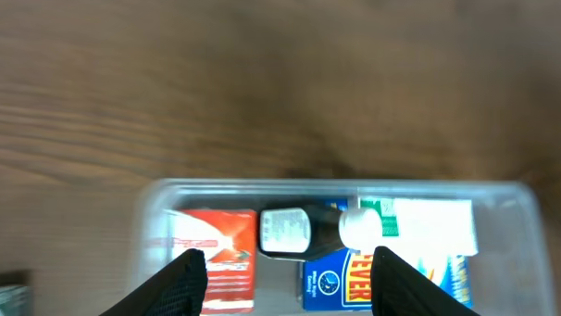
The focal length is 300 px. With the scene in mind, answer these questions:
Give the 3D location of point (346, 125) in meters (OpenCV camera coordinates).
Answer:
(0.075, -0.037, 0.341)

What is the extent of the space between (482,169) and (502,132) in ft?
0.20

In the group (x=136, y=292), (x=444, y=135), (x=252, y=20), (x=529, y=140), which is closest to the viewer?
(x=136, y=292)

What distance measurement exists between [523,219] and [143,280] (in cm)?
43.7

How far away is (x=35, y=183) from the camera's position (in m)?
0.27

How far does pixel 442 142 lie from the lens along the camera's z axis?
14.31 inches

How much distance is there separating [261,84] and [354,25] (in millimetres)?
144

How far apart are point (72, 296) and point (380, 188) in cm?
31.4

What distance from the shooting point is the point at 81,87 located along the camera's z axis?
0.29 meters

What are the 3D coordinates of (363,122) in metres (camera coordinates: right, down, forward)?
(0.095, -0.041, 0.346)

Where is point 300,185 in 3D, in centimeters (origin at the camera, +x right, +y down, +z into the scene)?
(2.1, 2.9, 31.6)

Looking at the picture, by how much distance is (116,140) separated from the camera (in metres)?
0.29

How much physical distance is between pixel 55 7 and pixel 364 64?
0.34m

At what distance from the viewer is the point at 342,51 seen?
1.174ft

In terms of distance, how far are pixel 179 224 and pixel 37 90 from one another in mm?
190

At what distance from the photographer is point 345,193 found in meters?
0.32

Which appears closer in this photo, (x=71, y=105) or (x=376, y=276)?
(x=376, y=276)

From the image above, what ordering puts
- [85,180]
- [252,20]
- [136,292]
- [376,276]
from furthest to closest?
[252,20] → [85,180] → [376,276] → [136,292]

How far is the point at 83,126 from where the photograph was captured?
285 millimetres

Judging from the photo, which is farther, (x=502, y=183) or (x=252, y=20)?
(x=502, y=183)

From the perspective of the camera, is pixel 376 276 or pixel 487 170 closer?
pixel 376 276

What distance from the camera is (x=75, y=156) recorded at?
279mm

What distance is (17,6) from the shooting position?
0.29 meters
